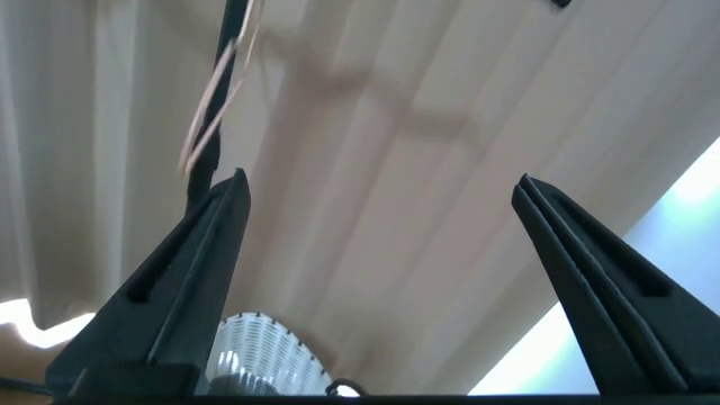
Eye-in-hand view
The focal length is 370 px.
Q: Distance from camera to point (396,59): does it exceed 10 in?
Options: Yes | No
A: Yes
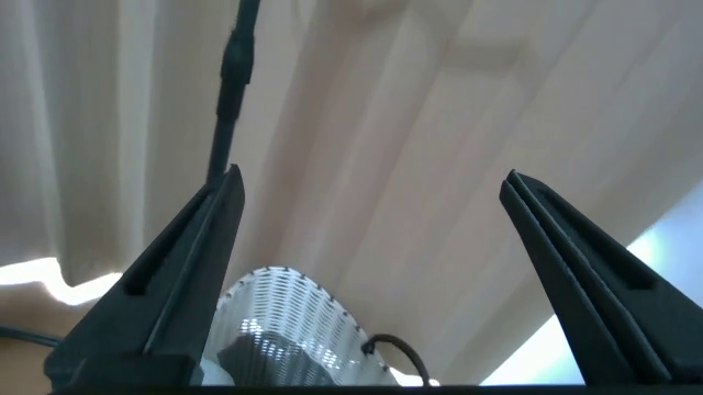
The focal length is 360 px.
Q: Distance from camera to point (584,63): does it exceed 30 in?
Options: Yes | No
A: No
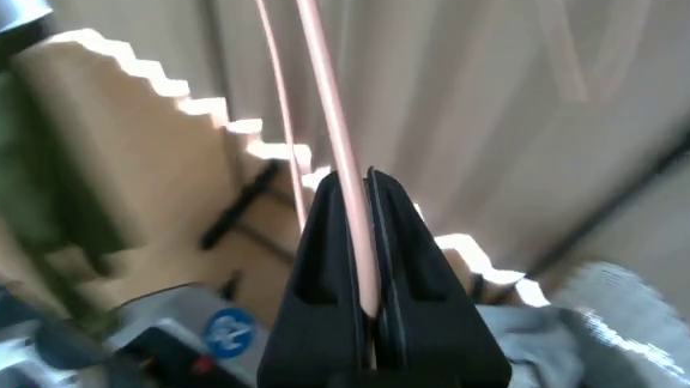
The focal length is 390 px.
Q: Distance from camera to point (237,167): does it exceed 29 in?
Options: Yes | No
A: Yes
